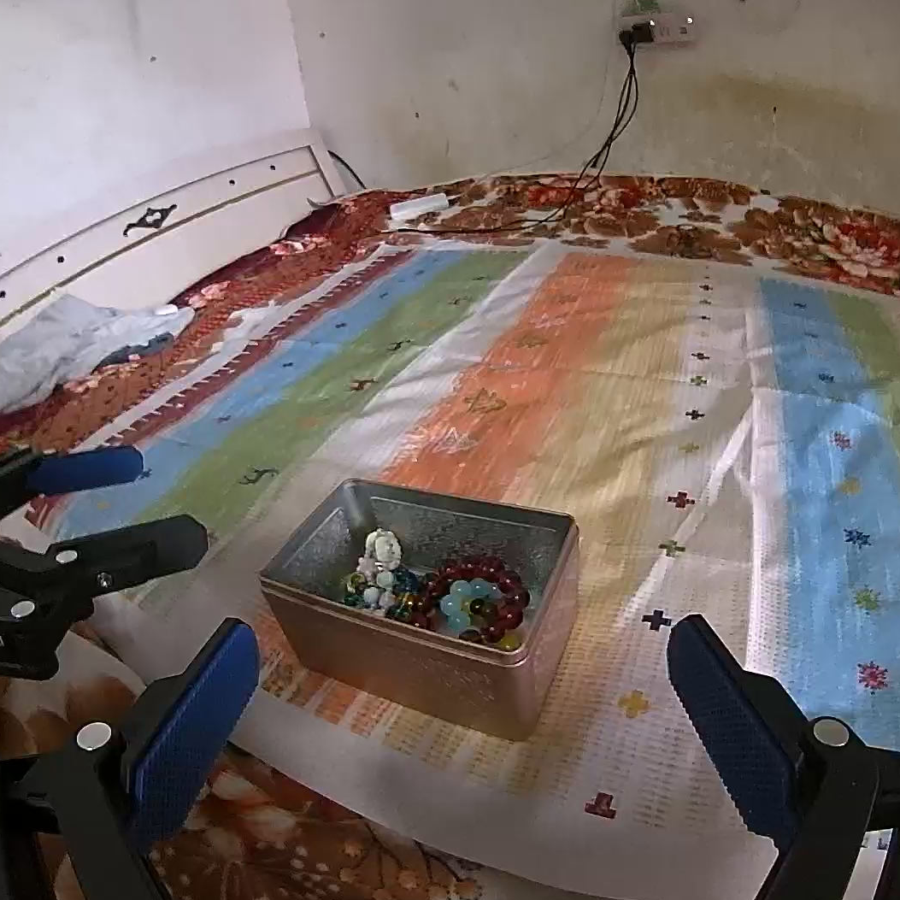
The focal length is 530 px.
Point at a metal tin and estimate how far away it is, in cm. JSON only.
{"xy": [490, 691], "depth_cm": 21.1}
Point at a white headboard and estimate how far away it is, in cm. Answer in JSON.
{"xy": [133, 258], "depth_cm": 88.1}
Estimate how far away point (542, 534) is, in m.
0.270
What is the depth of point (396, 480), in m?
0.414
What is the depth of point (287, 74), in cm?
110.1
